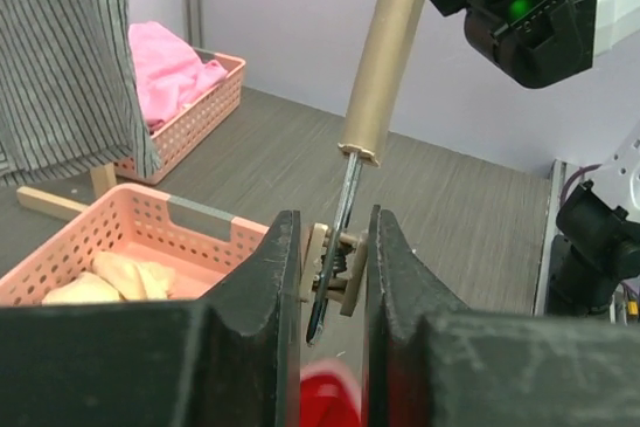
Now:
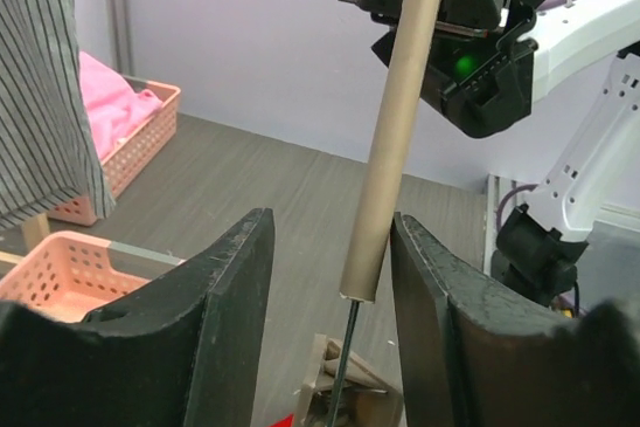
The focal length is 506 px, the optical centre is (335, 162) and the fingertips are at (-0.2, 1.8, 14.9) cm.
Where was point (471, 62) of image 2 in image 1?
[526, 4]
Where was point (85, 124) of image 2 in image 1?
[130, 79]
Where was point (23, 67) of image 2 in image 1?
[81, 17]
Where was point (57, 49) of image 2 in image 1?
out of view
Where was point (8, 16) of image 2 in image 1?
out of view
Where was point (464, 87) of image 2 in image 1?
[515, 27]
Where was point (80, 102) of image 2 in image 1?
[124, 55]
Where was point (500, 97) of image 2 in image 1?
[554, 40]
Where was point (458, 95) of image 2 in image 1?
[509, 38]
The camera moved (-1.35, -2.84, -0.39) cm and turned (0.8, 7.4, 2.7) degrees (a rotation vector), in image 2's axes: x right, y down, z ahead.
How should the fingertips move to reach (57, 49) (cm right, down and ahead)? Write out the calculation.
Same point in image 1: out of view, so can't triangulate
Depth by eye ≈ 30.5 cm
Right of the camera = (x - centre x) × depth / focal length = (57 - 335) × 30.5 / 506 = -16.8 cm
Down from the camera = (y - centre y) × depth / focal length = (49 - 162) × 30.5 / 506 = -6.8 cm
Offset = (right, down, depth) - fingertips = (-16.8, -6.8, 30.5) - (-0.2, 1.8, 14.9) = (-16.6, -8.6, 15.6) cm
If I closed now, would that point be between the fingertips? no
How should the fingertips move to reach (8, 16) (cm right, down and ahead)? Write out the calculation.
Same point in image 1: out of view, so can't triangulate
Depth by eye ≈ 29.5 cm
Right of the camera ≈ -19.3 cm
Down from the camera ≈ -8.6 cm
Offset = (right, down, depth) - fingertips = (-19.3, -8.6, 29.5) - (-0.2, 1.8, 14.9) = (-19.1, -10.4, 14.6) cm
If I closed now, would that point be between the fingertips? no
